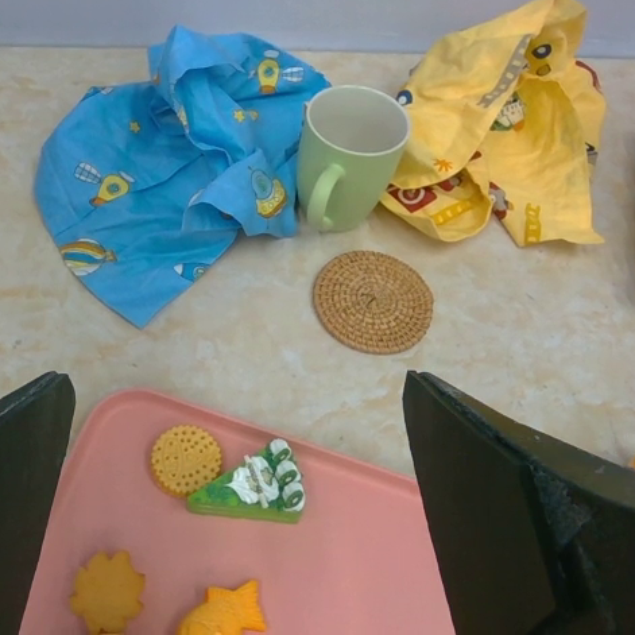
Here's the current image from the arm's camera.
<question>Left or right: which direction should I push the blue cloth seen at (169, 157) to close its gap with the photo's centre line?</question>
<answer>right</answer>
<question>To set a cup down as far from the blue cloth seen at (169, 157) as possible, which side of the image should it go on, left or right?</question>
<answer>right</answer>
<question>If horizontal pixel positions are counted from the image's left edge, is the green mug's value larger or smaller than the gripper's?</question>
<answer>larger</answer>
